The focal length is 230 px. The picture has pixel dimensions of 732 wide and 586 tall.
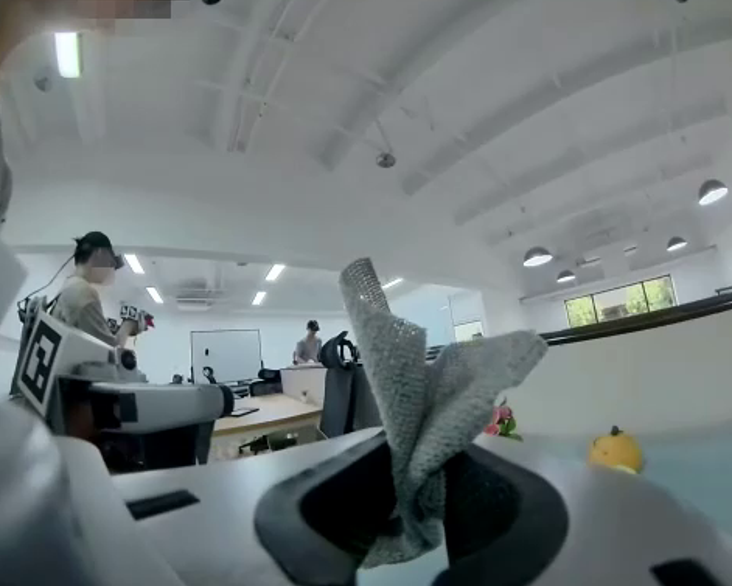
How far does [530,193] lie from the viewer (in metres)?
3.294

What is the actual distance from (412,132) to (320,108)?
113.1 centimetres

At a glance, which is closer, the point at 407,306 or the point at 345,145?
the point at 345,145

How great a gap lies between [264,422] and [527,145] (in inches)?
164.36

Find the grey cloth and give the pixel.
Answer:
(420, 369)

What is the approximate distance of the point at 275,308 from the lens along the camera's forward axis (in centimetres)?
648.2

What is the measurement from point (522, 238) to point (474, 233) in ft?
3.949

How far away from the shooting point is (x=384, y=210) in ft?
11.094

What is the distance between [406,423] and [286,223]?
278.4 centimetres

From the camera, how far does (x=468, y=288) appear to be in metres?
4.393

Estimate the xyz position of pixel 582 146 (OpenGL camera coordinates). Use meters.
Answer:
(3.086, 2.320, -2.273)

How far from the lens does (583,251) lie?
12.884 ft

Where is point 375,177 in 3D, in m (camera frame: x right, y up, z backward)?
(0.089, 1.661, -3.238)

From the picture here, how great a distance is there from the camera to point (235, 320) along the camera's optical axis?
5.894 meters

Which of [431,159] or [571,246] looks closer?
[431,159]

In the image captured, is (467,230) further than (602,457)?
Yes

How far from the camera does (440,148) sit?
2827 millimetres

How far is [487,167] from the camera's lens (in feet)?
9.942
